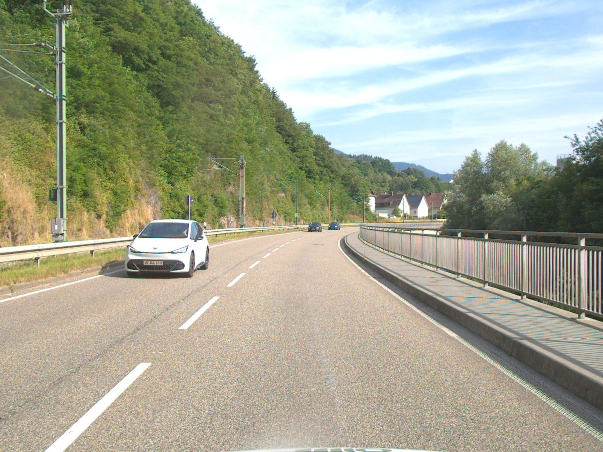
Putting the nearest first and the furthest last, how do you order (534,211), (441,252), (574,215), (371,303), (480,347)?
1. (480,347)
2. (371,303)
3. (441,252)
4. (574,215)
5. (534,211)

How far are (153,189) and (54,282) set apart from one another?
4508 cm

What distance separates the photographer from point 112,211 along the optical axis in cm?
4692

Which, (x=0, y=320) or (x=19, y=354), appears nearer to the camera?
(x=19, y=354)

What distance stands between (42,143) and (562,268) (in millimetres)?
36308

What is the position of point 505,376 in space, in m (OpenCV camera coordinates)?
(2.11, 1.48, 6.28)

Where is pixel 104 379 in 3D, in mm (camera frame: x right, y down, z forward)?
(-1898, 1407, 5909)

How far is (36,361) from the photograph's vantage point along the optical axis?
6625mm

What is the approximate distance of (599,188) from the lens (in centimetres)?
5295

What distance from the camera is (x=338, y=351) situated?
7340mm

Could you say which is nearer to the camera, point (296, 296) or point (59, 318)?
point (59, 318)

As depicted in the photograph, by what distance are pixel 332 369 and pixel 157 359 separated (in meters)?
1.94

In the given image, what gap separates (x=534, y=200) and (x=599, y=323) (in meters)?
58.1

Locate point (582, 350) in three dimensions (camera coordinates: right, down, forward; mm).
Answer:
(3052, 1293, 6574)

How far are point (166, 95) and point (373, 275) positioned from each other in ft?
204

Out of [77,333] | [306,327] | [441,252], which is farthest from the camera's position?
[441,252]

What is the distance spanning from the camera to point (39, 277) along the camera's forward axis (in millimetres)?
14280

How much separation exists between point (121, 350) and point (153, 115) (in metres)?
59.1

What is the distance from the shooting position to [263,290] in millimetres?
13840

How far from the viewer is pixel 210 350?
7.28 meters

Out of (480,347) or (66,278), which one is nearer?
(480,347)

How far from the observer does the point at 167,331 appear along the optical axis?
854cm

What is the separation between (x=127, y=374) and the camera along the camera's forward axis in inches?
241
